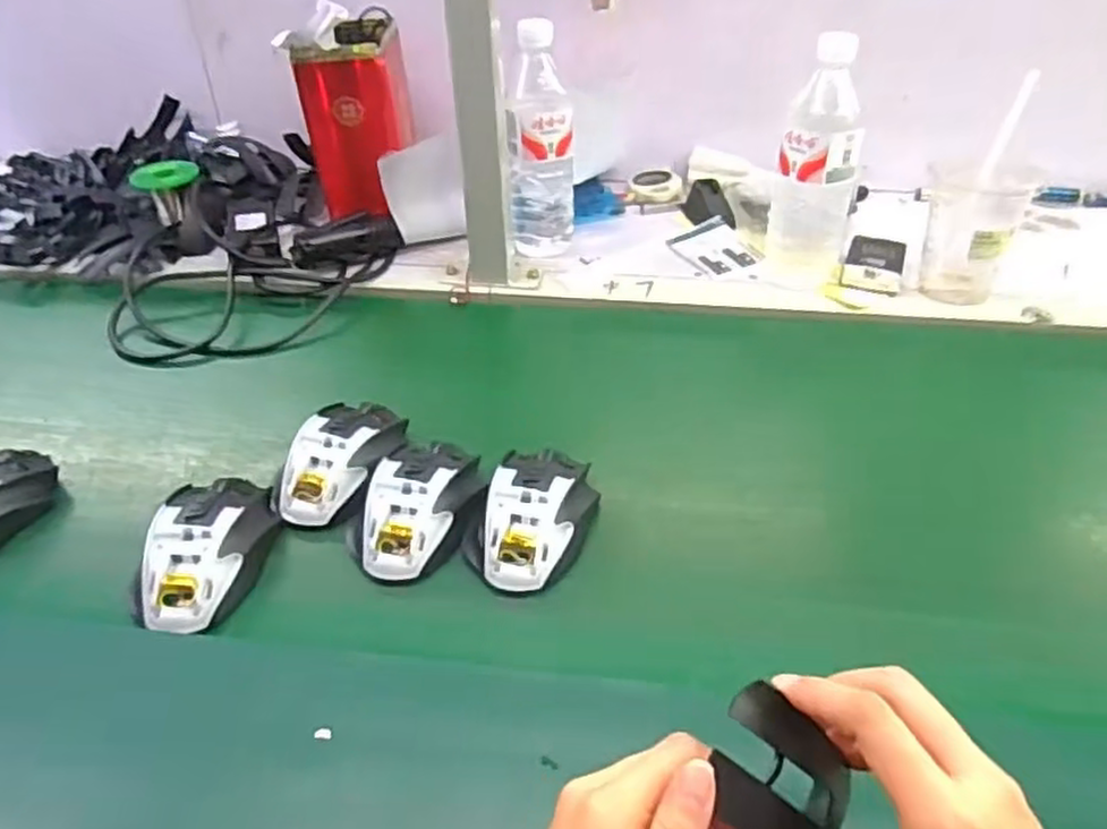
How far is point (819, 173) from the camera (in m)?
0.72
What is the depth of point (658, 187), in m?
0.95
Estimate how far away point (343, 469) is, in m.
0.56
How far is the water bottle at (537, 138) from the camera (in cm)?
79.0
